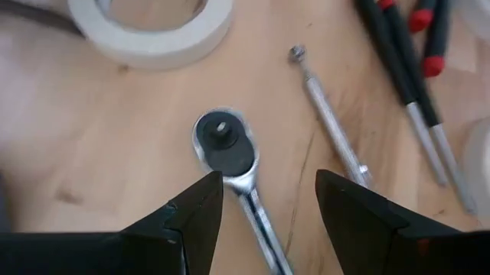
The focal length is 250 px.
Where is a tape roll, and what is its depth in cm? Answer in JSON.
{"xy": [162, 50], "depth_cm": 16.3}
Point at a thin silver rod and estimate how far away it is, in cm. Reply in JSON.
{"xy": [438, 131], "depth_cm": 17.5}
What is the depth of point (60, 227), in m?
0.142
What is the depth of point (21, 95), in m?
0.163
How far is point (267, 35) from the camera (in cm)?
19.3
